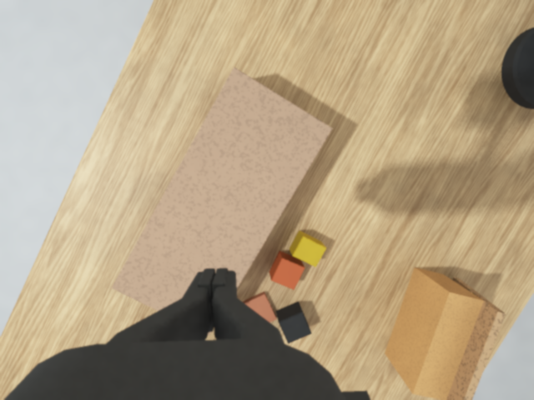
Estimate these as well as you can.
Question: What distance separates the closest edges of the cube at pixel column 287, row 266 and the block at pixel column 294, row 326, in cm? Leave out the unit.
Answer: 3

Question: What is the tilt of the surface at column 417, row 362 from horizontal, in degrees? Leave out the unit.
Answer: 90

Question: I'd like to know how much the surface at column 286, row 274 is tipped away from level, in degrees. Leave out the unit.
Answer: 0

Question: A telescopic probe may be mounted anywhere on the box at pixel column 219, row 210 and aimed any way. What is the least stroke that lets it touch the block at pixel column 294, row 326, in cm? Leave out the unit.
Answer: 7

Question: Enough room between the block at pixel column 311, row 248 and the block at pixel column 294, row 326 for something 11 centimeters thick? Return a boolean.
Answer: False

